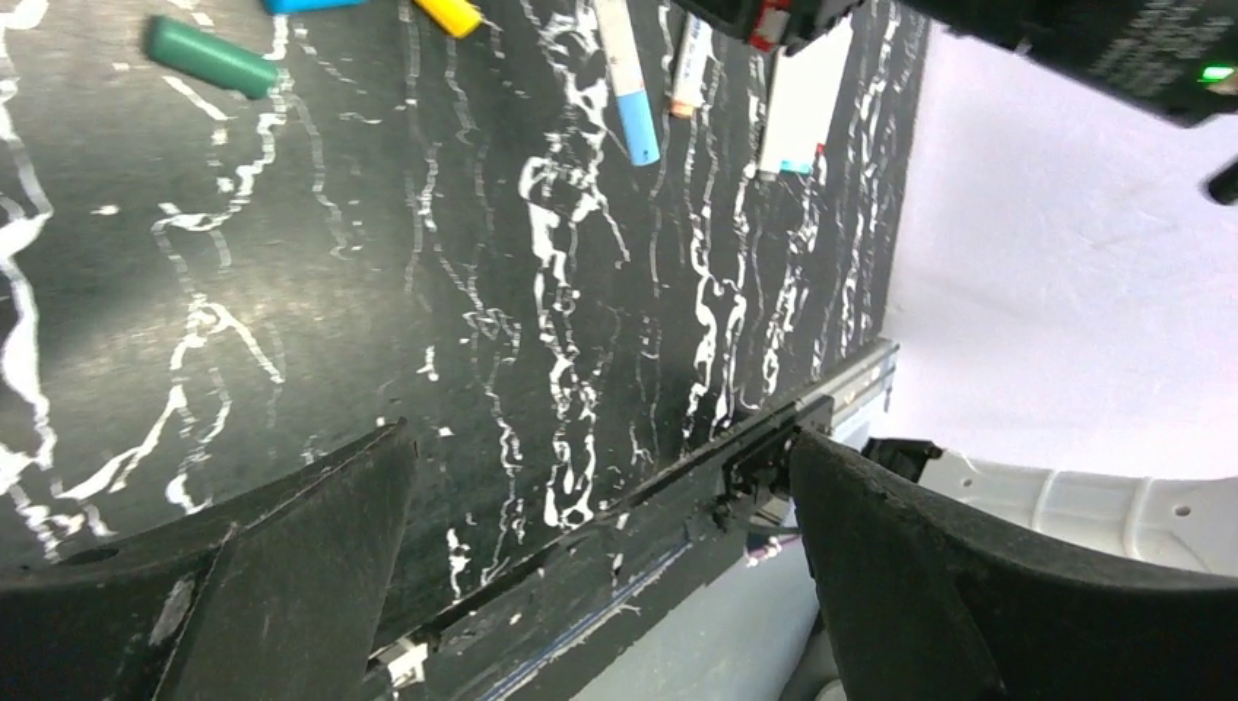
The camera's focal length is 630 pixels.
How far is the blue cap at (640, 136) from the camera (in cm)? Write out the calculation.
Real size ≈ 3.7 cm
Edges: (630, 94), (648, 164)
Apparent size = √((648 - 630)² + (164 - 94)²) = 72 px
Distance = focal length × real size / apparent size = 630 × 3.7 / 72 = 32.4 cm
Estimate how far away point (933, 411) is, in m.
0.765
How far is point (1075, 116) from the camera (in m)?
0.600
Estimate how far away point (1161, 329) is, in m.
0.601
